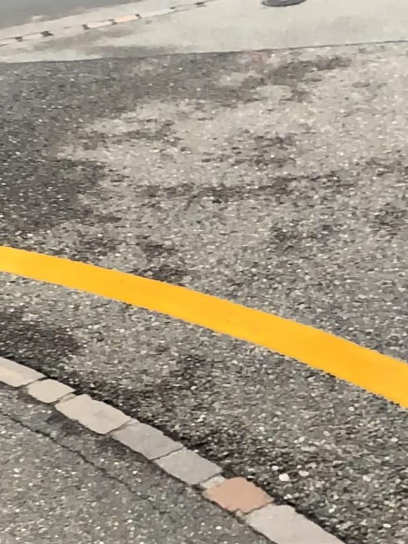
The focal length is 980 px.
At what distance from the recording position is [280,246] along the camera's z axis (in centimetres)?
332

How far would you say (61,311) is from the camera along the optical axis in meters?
3.07

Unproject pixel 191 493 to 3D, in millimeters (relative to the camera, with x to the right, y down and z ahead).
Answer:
(-28, 496, 2201)

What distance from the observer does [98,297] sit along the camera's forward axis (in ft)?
10.3

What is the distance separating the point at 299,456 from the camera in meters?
2.32

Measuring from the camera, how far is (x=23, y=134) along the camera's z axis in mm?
4660

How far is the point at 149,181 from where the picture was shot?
3.98 meters

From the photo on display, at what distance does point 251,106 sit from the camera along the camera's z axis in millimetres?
4704

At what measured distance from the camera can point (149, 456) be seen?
2.35 m

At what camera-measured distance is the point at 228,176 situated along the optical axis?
3946 millimetres
